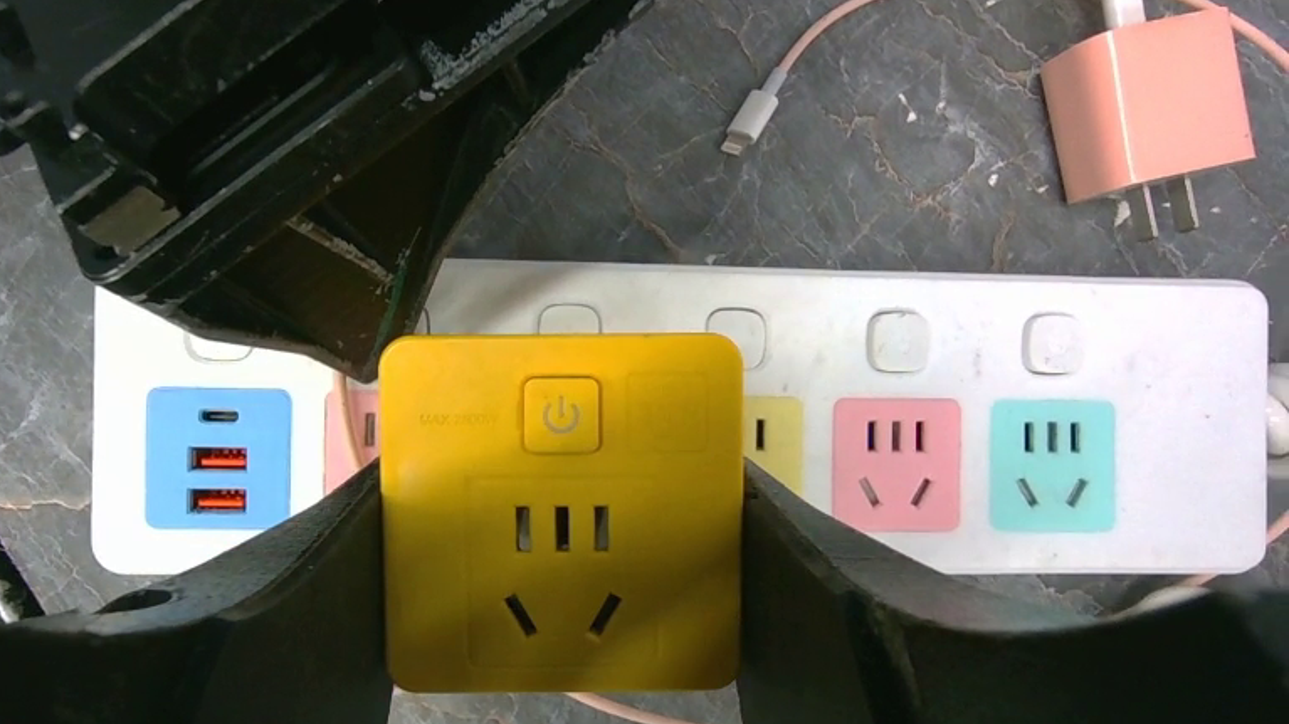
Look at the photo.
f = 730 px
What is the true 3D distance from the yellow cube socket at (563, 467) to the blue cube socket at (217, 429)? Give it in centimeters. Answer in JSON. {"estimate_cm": 10.1}
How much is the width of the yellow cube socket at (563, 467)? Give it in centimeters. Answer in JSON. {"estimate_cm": 5.7}
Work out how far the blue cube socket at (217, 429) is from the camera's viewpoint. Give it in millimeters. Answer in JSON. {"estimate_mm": 173}
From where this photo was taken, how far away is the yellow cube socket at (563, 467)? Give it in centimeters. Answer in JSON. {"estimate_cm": 11.6}
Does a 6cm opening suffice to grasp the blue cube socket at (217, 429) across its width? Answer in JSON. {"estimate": true}
